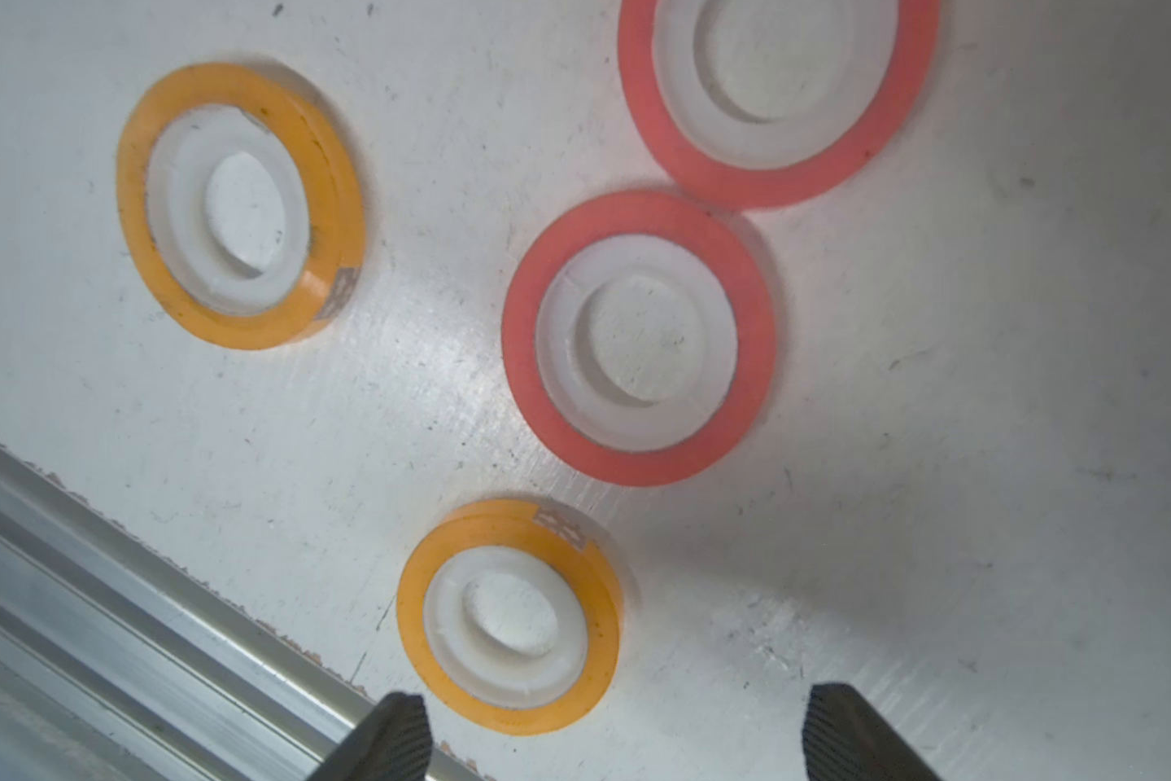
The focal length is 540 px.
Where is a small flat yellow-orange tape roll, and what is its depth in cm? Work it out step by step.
Location: (508, 617)
Edge pixels: (422, 541), (604, 693)
Size in the image = sqrt((604 - 422)**2 + (693 - 541)**2) = 237 px
Real size ~ 5.3 cm
Depth = focal length * real size / size in the image = 540 * 5.3 / 237 = 12.1 cm
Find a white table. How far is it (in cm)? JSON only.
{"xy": [1028, 392], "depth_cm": 10.3}
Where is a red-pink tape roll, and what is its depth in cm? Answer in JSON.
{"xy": [639, 337], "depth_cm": 11.1}
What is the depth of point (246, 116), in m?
0.114
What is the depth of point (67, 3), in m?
0.118
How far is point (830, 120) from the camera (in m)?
0.095
